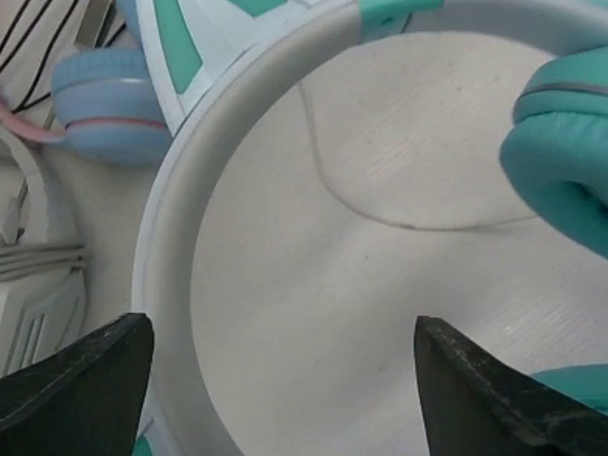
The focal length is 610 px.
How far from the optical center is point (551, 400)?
9.0 centimetres

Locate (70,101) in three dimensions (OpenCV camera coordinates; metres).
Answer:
(-0.131, -0.070, 0.345)

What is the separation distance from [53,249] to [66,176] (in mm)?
83

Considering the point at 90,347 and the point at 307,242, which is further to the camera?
the point at 307,242

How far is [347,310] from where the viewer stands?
1.304ft

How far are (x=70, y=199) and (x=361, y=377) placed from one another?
23.1cm

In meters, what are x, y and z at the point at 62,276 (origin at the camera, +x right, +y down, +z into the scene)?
(-0.144, 0.029, 0.363)

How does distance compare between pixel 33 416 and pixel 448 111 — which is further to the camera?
pixel 448 111

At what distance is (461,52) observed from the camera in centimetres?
39.5

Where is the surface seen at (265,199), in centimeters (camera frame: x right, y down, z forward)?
(-2.6, -1.8, 40.6)

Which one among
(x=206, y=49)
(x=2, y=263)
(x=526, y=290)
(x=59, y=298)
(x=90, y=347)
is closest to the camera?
(x=90, y=347)

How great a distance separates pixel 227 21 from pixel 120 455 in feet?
0.35

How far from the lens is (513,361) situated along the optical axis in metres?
0.39

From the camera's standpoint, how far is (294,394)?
0.40m

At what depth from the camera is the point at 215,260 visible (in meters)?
0.41

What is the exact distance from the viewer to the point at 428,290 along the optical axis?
39.2cm

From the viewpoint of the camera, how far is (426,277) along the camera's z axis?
15.46 inches

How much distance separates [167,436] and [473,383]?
94 millimetres

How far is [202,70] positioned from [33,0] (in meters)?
0.33

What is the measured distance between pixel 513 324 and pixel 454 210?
0.08m

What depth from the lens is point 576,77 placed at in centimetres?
15.0

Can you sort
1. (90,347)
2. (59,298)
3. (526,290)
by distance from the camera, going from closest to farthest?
(90,347), (59,298), (526,290)

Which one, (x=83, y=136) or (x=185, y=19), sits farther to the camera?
(x=83, y=136)
